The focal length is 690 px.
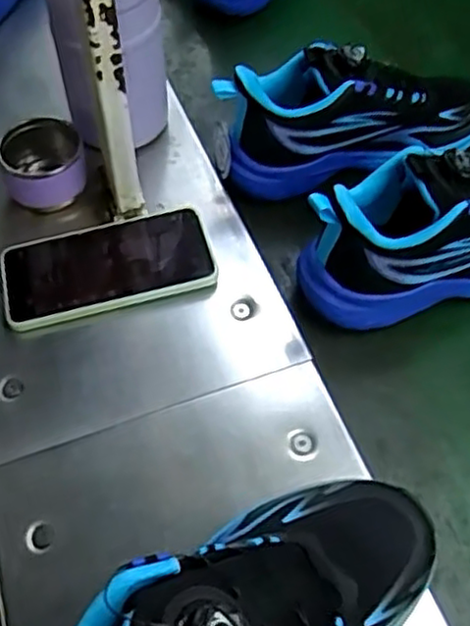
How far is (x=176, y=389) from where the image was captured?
48.6 centimetres

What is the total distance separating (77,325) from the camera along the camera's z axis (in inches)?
20.39

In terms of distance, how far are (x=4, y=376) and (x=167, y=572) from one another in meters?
0.22

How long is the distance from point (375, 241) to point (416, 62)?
1.169ft

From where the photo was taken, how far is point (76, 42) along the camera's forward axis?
1.655 ft

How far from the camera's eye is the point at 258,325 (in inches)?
20.45

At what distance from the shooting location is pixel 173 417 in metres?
0.48

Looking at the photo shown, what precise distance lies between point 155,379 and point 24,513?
121mm

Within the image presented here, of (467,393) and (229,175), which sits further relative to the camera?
(229,175)

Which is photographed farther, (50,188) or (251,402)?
(50,188)

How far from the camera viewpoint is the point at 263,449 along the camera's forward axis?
46.5cm

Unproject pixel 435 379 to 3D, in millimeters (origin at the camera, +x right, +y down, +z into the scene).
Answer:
(144, 47, 521)

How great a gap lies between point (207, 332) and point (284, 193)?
15.9cm

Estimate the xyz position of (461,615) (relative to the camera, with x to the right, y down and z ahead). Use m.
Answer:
(0.131, 0.175, 0.435)

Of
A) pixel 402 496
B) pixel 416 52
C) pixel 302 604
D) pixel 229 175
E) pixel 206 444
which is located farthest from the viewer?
pixel 416 52

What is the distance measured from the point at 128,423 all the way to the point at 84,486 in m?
0.05

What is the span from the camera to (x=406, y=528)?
387 mm

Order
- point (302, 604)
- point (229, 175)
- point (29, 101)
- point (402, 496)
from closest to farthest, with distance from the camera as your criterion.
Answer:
point (302, 604) < point (402, 496) < point (229, 175) < point (29, 101)

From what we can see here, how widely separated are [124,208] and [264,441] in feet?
0.74

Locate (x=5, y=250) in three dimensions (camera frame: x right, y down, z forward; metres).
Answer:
(-0.183, -0.049, 0.531)

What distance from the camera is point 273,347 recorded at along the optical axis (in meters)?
0.51

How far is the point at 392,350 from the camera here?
0.54 metres

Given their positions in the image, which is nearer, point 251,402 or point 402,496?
point 402,496
